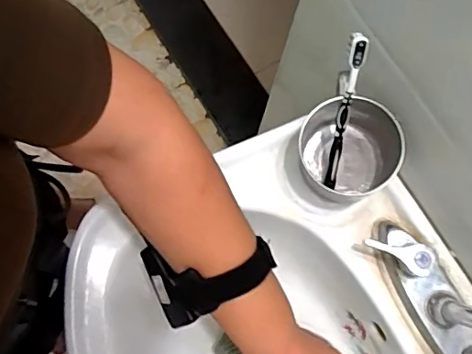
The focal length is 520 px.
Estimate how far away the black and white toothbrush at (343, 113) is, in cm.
48.7
